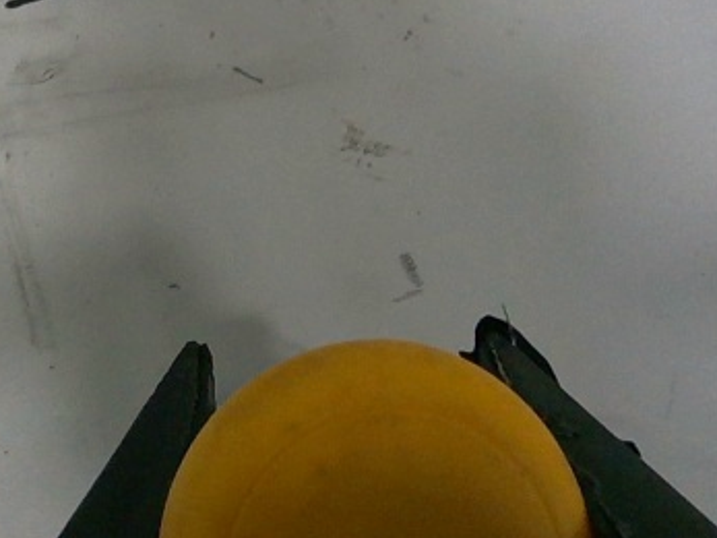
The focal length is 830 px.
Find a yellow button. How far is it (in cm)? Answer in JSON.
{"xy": [372, 499], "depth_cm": 6.7}
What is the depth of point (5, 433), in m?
0.141
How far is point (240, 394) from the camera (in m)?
0.074
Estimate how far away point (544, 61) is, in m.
0.158
